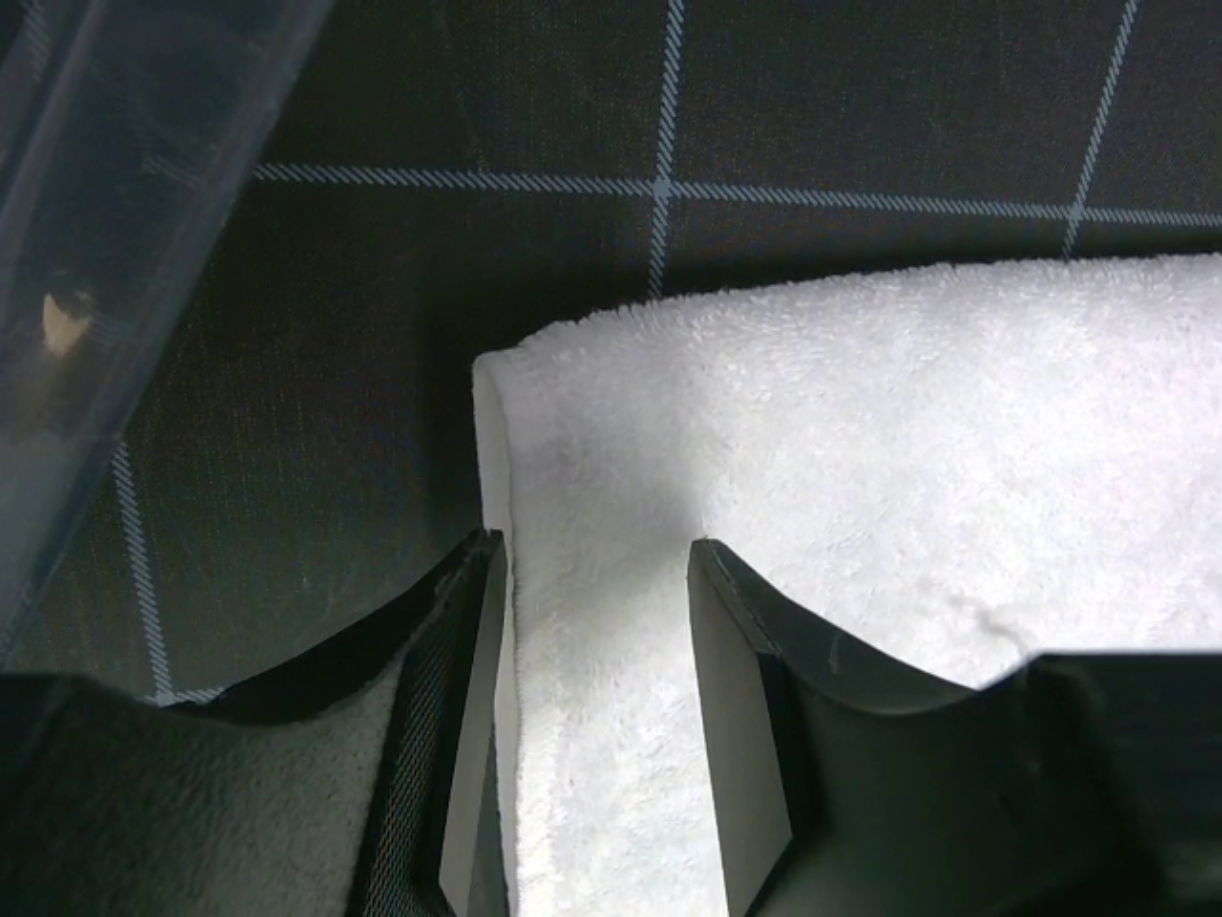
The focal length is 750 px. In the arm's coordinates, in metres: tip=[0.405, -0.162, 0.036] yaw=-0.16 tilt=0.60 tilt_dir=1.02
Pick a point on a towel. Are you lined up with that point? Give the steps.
Towel: pixel (965, 459)
Spot straight below the gripper: (593, 550)
Error right in the image ≈ 0.090 m
Error up in the image ≈ 0.011 m
Image right, in the arm's axes = (cos(yaw), sin(yaw)) = (cos(-0.16), sin(-0.16)) = (0.987, -0.159)
Image up, in the arm's axes = (-sin(yaw), cos(yaw)) = (0.159, 0.987)
Move = error right × image right + error up × image up = 0.090 × (0.987, -0.159) + 0.011 × (0.159, 0.987) = (0.091, -0.003) m
Target = tip + move = (0.405, -0.162) + (0.091, -0.003) = (0.496, -0.165) m
Distance to move = √(0.091² + (-0.003)²) = 0.091 m
Lined up (within 0.02 m)? 0.091 ≥ 0.02, so no
